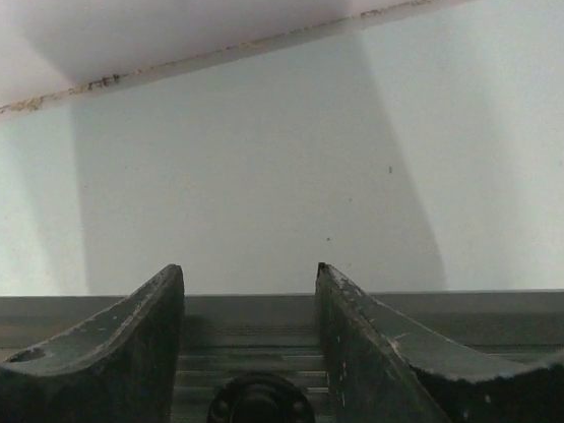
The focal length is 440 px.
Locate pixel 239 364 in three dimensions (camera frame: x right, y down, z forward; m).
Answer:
(-0.015, 0.052, 0.146)

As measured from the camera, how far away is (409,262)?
393 mm

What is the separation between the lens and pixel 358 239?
1.305 feet

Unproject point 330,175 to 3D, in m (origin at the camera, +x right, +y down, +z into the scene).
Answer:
(0.044, -0.033, 0.409)

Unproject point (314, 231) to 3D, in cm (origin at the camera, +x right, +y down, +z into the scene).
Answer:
(2.9, 1.8, 40.0)

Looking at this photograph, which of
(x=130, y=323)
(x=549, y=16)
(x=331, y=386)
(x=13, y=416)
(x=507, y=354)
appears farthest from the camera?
(x=549, y=16)

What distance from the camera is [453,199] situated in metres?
0.40

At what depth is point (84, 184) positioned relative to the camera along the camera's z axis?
41.3 cm

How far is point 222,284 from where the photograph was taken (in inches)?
15.51

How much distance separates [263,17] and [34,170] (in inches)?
10.46

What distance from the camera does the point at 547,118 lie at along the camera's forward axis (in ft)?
1.36

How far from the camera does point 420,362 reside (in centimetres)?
6.8

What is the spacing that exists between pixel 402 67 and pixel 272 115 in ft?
0.43

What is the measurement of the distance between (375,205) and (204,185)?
15.9 cm

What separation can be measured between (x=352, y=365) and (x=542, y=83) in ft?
1.40

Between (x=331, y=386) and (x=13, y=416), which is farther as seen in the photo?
(x=331, y=386)

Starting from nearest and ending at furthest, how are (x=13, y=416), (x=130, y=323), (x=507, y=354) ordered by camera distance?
1. (x=13, y=416)
2. (x=130, y=323)
3. (x=507, y=354)

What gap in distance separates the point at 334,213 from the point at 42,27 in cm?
28.4

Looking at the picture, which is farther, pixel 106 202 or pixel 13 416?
pixel 106 202

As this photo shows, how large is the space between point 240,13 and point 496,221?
0.948 feet

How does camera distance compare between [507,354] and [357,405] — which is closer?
[357,405]

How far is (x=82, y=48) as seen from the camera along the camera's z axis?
367 millimetres

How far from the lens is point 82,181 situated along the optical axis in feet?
1.35
